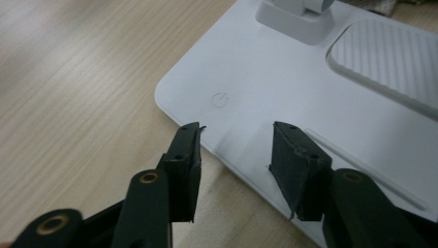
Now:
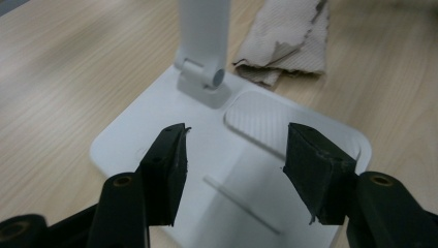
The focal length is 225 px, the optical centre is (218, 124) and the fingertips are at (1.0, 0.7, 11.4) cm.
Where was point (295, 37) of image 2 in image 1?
out of view
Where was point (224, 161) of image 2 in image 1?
[332, 112]
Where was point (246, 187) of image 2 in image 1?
[367, 146]
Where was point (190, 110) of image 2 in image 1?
[277, 47]
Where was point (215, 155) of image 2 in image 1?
[318, 104]
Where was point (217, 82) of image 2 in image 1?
[325, 4]
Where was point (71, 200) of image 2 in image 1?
[138, 151]
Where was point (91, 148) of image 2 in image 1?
[156, 92]
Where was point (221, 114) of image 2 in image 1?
[323, 51]
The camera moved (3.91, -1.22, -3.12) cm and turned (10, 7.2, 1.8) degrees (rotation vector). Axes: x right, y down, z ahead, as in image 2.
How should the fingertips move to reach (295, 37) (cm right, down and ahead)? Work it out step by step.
Match in image 1: out of view, so can't triangulate
Depth ≈ 22.1 cm
Right of the camera = (x - centre x) · depth / focal length = (295 - 218) · 22.1 / 225 = 7.6 cm
Down from the camera = (y - centre y) · depth / focal length = (37 - 124) · 22.1 / 225 = -8.5 cm
From the fingertips = (right, down, depth) - fingertips = (7.6, -8.5, 22.1) - (1.0, 0.7, 11.4) = (6.6, -9.2, 10.7) cm
Between the fingers? no
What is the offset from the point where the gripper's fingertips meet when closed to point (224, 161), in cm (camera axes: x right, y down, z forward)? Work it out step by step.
Match in image 1: (332, 112)
Lens distortion: small
With the camera's turn undone = (332, 112) rotated by (-10, -7.2, -1.8) degrees = (299, 148)
Shift in x = 299 - 224 = 75 px
Pixels from centre = 299 - 218 = 81 px
Depth = (focal length · move right - pixels from centre · move ahead) / shift = (225 · 3.91 - 81 · (-3.12)) / 75 = (879.75 - (-252.72)) / 75 = 1132.47 / 75 = 15.1 cm
Right of the camera = (x - centre x) · depth / focal length = (224 - 218) · 15.1 / 225 = 0.4 cm
Down from the camera = (y - centre y) · depth / focal length = (161 - 124) · 15.1 / 225 = 2.5 cm
From the fingertips = (right, down, depth) - fingertips = (0.4, 2.5, 15.1) - (1.0, 0.7, 11.4) = (-0.6, 1.8, 3.7) cm
Between the fingers? no
